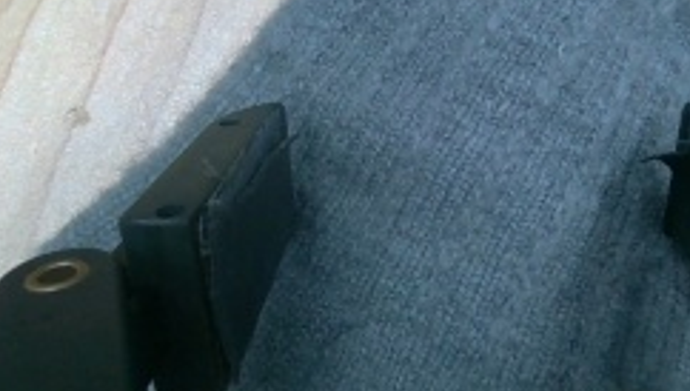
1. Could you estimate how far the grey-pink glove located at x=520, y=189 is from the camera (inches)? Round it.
4 inches or so.
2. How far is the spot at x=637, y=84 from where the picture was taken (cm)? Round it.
That's 10 centimetres.
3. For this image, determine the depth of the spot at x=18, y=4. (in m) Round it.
Roughly 0.13 metres from the viewpoint.
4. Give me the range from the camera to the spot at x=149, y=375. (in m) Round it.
Its depth is about 0.07 metres.
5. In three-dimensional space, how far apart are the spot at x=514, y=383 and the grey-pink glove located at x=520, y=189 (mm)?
Just about 31 millimetres.
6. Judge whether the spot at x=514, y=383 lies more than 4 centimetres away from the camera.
Yes.
